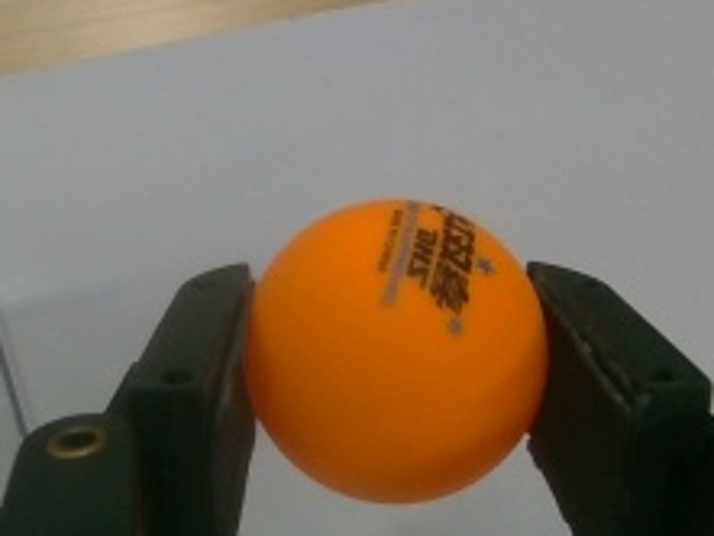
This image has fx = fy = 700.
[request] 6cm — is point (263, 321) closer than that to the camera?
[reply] no
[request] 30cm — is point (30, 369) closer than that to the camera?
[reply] yes
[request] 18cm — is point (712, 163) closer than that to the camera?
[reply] no
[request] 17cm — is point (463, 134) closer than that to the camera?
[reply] no
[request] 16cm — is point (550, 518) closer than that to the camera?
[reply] no
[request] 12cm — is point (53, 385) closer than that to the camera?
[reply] no
